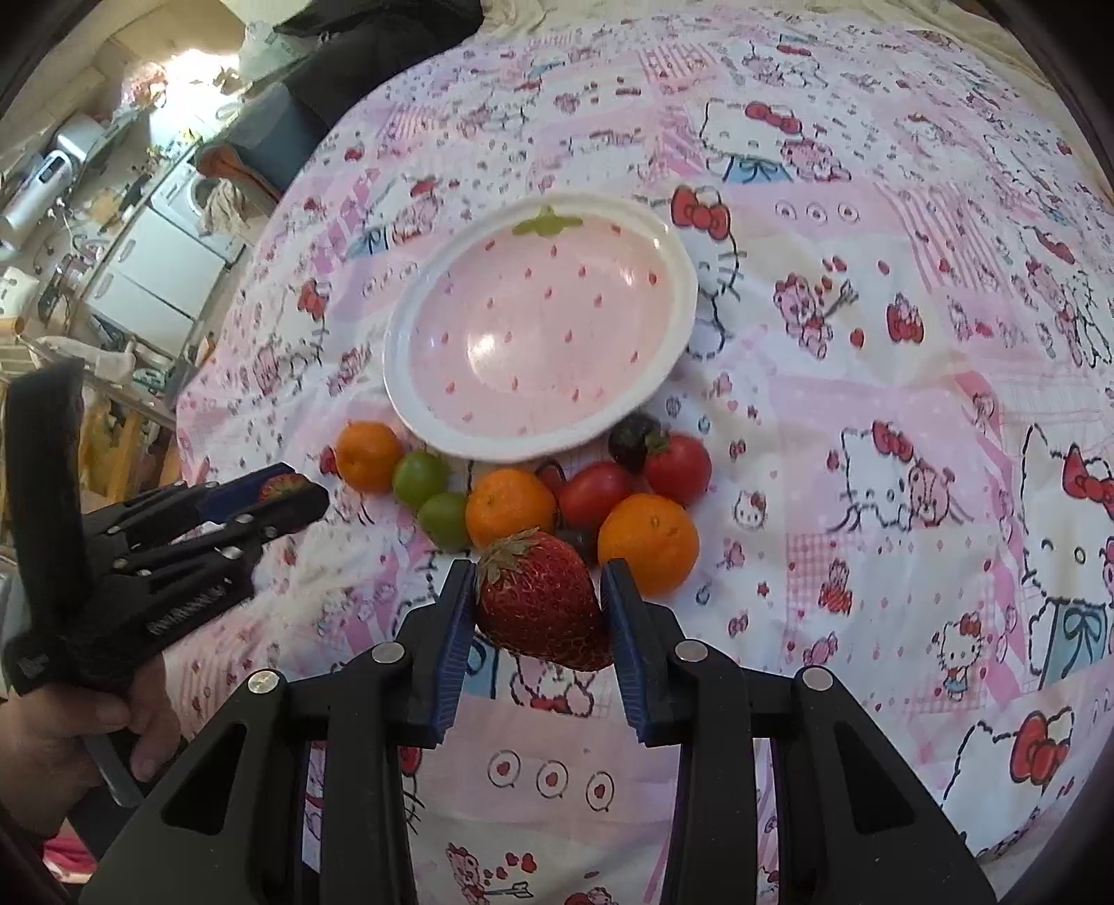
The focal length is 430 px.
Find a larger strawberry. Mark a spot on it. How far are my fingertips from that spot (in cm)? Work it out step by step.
Where the fingertips would meet: pixel (543, 580), depth: about 12.9 cm
Larger strawberry: pixel (539, 608), depth: about 9.8 cm
Ahead = object depth - fingertip depth = 9.8 - 12.9 = -3.1 cm
Right of the fingertips: about -0.1 cm
Down from the fingertips: about -0.2 cm
Distance = sqrt(ahead^2 + right^2 + down^2) = sqrt((-3.1)^2 + (-0.1)^2 + (-0.2)^2) = 3.1 cm
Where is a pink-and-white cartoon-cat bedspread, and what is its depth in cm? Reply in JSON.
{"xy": [891, 381], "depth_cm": 16.1}
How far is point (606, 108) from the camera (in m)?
0.306
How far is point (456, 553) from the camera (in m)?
0.221
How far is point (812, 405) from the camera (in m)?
0.172
